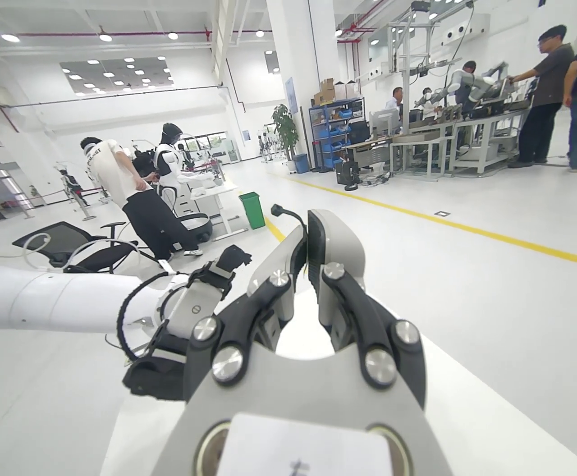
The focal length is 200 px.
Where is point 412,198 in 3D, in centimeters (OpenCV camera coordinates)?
(151.1, -34.8, 284.1)

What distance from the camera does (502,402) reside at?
1.034 feet

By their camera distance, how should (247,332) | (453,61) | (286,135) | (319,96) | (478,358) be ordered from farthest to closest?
(286,135)
(319,96)
(453,61)
(478,358)
(247,332)

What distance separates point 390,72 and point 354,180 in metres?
1.973

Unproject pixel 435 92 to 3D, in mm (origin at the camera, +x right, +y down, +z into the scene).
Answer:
(2007, -2024, 3117)

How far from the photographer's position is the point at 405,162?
3.995 metres

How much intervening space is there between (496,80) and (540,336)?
3.462 meters

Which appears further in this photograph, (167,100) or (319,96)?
(167,100)

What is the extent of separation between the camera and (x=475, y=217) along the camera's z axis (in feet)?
6.908

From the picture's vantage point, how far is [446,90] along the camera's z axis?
2.926 m

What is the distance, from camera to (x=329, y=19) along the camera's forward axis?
421.7 centimetres

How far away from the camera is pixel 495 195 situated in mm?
2443

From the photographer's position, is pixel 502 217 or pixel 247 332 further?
pixel 502 217

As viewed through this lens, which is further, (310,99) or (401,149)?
(310,99)

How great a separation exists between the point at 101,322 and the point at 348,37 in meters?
8.241

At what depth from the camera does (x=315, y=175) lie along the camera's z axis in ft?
16.501

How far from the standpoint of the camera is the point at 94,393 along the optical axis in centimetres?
112.8

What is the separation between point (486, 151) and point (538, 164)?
3.081 ft

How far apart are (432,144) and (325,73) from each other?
2882mm

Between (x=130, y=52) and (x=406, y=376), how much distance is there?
8691 millimetres

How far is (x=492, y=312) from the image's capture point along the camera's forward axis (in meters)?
1.174

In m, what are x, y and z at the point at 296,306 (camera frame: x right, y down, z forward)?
(-0.027, 0.237, 0.568)

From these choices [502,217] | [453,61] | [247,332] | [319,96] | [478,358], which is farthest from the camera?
[319,96]
